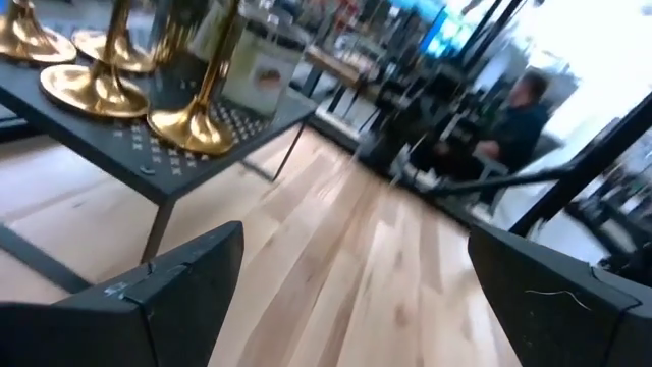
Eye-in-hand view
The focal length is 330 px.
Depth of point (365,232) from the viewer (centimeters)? Roughly 54.7 cm.
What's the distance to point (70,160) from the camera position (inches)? Roughly 14.2 in.
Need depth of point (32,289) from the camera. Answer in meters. About 0.247 m.
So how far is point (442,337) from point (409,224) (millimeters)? Close to 256 mm.
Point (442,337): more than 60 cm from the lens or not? No
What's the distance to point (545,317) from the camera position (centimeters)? I'd estimate 7.5 cm.
